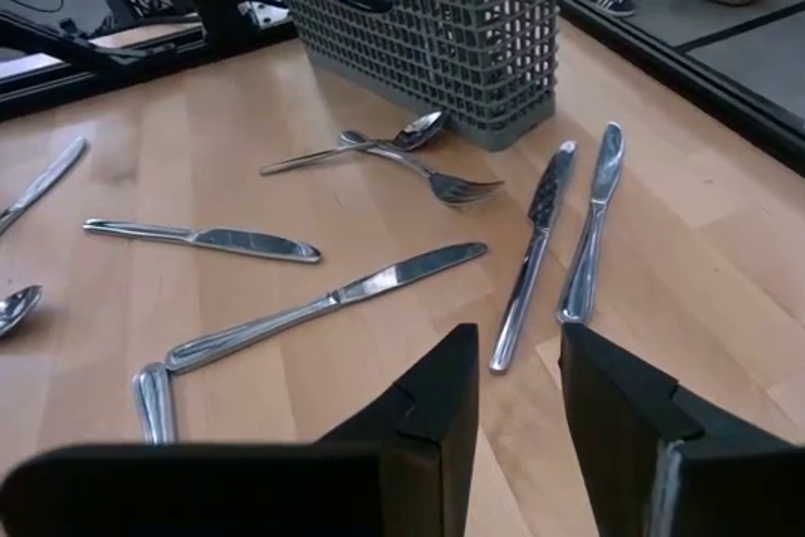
- lateral/vertical alignment correction for the spoon @ x=422, y=129
Answer in a sentence.
- Move 6 cm left and 2 cm up to align with the spoon @ x=422, y=129.
- lateral/vertical alignment correction for the knife @ x=197, y=352
Answer in a sentence.
- Move 19 cm left and 10 cm down to align with the knife @ x=197, y=352.
- camera to the fork distance pls
Tell me briefly.
- 38 cm or so.
- Approach-axis distance from fingertips to the knife @ x=197, y=352, please. Tell me briefly.
- 17 cm more.
- Determine if the blade @ x=449, y=255 is positioned left of the end effector. Answer yes or no.
- Yes
- Check: the fork lies to the left of the end effector? Answer yes or no.
- Yes
- What is the projected distance from the fingertips to the spoon @ x=422, y=129 along the approach direction? Tell me briefly.
- 34 cm in the pointing direction.
